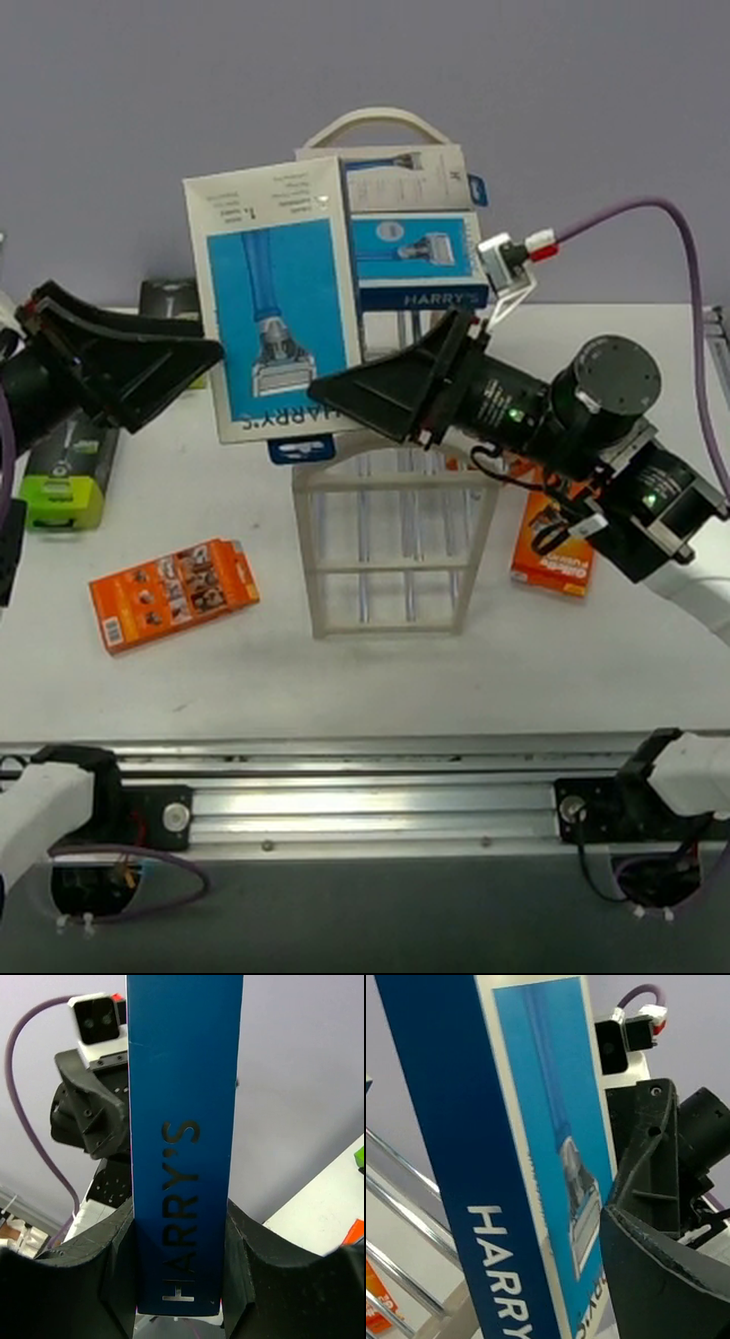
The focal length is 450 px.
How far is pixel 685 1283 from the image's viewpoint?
0.086m

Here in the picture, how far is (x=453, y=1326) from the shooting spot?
254 mm

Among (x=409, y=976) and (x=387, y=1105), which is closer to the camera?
(x=409, y=976)

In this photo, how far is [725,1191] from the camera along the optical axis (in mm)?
891

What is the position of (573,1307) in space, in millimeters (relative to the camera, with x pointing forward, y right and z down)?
(175, 10, 59)

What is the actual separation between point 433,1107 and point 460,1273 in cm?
79.9

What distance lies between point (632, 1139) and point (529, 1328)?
143 mm

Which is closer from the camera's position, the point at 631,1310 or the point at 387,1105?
the point at 631,1310

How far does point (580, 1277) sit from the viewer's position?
0.185 m

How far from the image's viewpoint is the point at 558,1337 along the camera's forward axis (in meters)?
0.162

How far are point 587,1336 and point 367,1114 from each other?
0.930 meters

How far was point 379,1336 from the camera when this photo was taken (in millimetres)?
656

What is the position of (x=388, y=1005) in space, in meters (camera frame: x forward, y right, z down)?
(0.129, -0.048, -0.045)

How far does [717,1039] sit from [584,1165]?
0.707 metres

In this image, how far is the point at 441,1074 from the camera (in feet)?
0.441

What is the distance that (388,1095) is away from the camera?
96.8cm

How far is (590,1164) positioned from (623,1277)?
8.7cm

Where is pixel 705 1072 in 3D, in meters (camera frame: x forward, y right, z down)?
(0.832, 0.280, -0.151)

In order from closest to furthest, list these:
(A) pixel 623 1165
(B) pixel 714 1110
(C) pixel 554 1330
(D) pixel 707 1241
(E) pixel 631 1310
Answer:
(E) pixel 631 1310, (C) pixel 554 1330, (A) pixel 623 1165, (B) pixel 714 1110, (D) pixel 707 1241

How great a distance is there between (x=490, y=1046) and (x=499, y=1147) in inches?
1.22

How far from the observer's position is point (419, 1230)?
35.7 centimetres

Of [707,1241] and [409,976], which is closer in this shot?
[409,976]

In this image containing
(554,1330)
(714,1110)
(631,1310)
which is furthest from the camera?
(714,1110)
